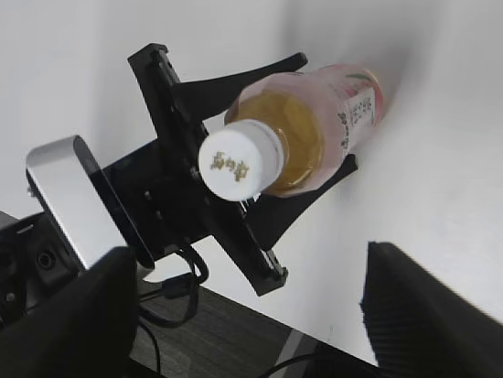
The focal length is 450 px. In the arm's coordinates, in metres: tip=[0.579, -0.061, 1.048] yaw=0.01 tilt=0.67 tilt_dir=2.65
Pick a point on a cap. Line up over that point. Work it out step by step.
Cap: at (231, 158)
Spot straight below the gripper: (450, 179)
Gap right in the picture: about -0.035 m
Gap up in the picture: about 0.029 m
Picture right, in the arm's axes = (cos(yaw), sin(yaw)) = (cos(0.01), sin(0.01)) = (1.000, 0.010)
Picture up, in the arm's axes = (-sin(yaw), cos(yaw)) = (-0.010, 1.000)
Move = gap right * picture right + gap up * picture up = -0.035 * (1.000, 0.010) + 0.029 * (-0.010, 1.000) = (-0.035, 0.029) m
Goal = tip + move = (0.579, -0.061) + (-0.035, 0.029) = (0.544, -0.032) m
Distance to move = sqrt((-0.035)^2 + 0.029^2) = 0.045 m
Already lined up (within 0.02 m)? 0.045 >= 0.02, so no
